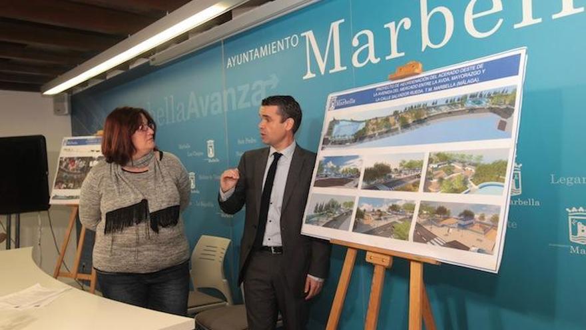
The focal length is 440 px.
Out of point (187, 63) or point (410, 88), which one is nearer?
point (410, 88)

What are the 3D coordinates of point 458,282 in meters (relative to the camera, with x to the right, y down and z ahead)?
(0.81, 0.57, 2.15)

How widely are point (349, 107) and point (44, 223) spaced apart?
531 cm

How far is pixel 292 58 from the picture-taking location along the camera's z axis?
119 inches

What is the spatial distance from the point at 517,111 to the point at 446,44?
0.76 meters

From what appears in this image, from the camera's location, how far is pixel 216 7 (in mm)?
3004

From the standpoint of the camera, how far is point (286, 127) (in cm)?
237

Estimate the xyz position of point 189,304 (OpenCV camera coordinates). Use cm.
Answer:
(-75, 101, 319)

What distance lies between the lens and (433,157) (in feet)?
5.64

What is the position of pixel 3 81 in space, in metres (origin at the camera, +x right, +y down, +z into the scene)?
(-3.60, -1.04, 5.46)

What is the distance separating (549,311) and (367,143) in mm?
1040

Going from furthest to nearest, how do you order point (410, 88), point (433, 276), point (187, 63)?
point (187, 63) → point (433, 276) → point (410, 88)

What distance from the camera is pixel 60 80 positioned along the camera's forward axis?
5125 mm

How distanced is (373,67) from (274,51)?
36.9 inches

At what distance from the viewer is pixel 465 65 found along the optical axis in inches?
66.8

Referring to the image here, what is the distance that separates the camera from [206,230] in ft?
13.2

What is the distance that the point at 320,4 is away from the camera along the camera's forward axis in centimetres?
277

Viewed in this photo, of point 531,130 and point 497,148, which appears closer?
point 497,148

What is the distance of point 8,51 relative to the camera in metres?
4.37

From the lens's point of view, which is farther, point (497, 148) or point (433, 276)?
point (433, 276)

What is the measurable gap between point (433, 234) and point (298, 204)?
81 centimetres

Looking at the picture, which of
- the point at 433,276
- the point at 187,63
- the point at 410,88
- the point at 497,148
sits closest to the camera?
the point at 497,148

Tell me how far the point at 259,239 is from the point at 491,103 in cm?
132
